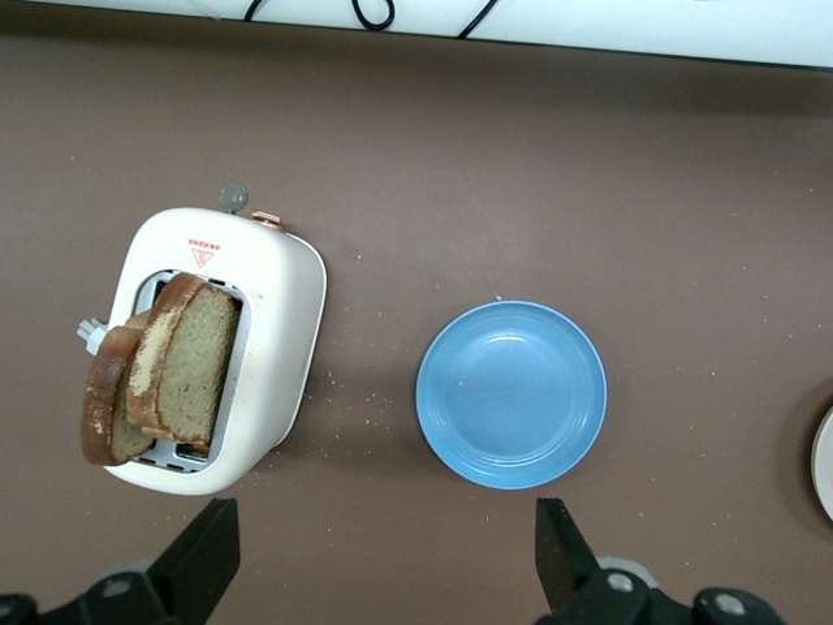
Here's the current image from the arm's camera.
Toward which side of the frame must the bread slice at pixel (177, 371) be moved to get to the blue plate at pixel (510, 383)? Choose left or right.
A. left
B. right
B
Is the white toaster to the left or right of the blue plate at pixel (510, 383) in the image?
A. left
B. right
A
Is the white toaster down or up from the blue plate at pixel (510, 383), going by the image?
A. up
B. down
A
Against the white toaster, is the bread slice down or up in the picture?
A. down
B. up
A
